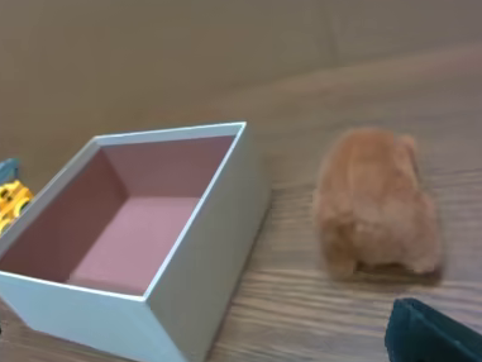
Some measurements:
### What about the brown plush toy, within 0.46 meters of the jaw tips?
yes

